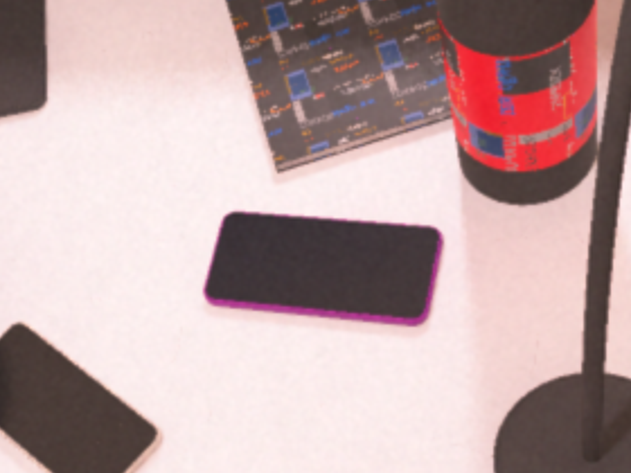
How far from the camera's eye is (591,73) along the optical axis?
0.962 metres

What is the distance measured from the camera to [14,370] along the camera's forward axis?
1024 mm

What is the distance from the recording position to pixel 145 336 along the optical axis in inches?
40.61

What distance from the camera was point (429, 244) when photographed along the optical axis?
1.025m

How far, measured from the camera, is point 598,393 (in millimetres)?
849

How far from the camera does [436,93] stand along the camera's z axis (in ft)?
3.554
